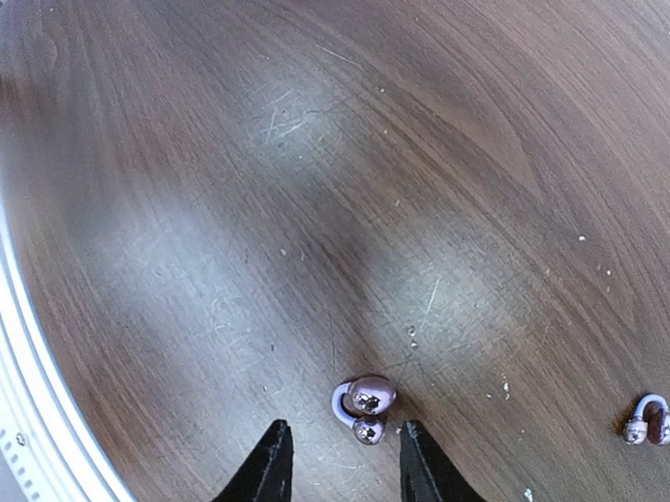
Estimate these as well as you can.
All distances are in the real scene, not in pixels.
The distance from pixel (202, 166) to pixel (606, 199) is 20.0 cm.
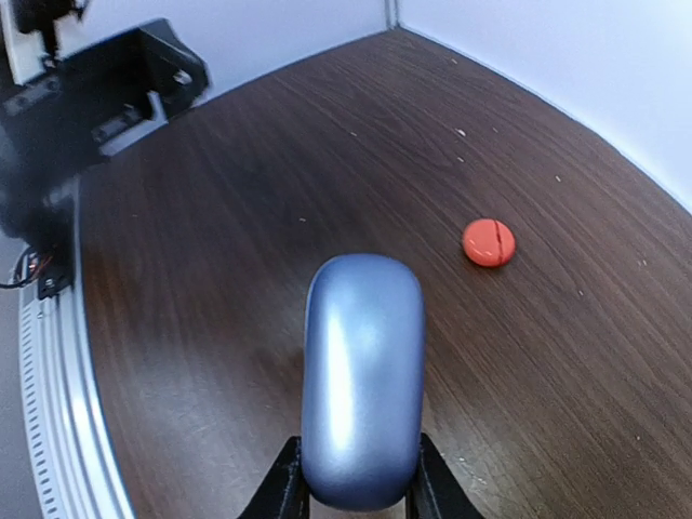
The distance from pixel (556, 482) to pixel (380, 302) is 26.8 cm.
